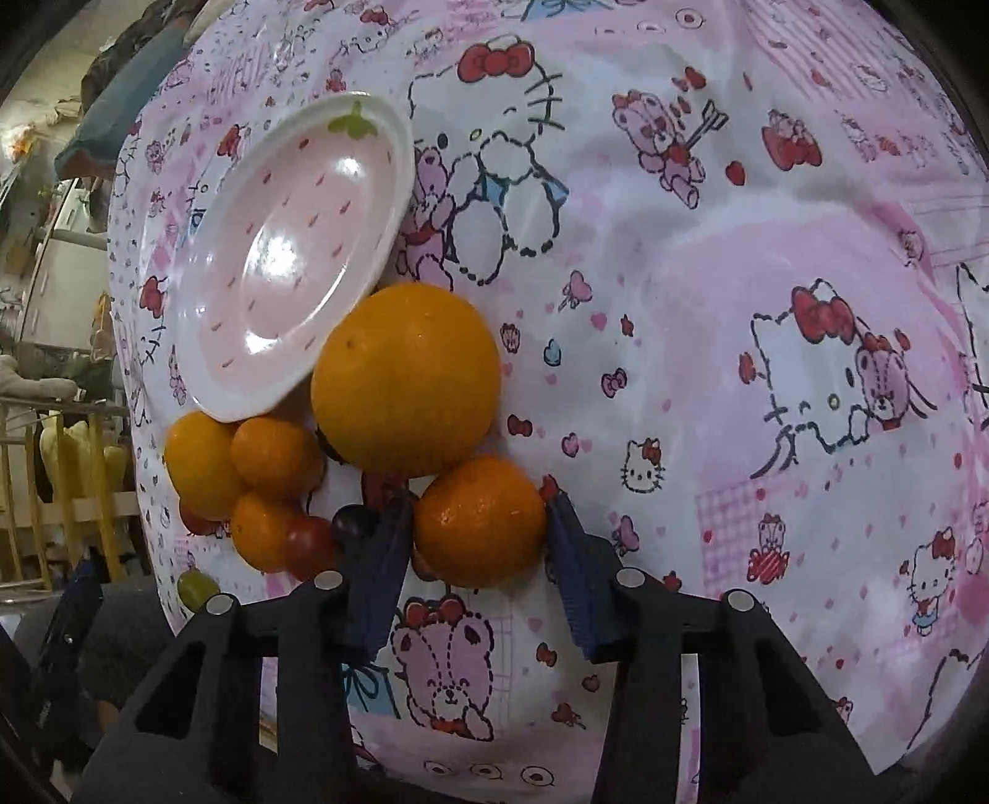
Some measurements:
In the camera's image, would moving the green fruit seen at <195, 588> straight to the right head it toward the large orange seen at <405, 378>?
yes
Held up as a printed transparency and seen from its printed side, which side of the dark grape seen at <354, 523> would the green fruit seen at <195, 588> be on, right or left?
left
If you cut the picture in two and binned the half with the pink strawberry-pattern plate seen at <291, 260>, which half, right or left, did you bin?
left
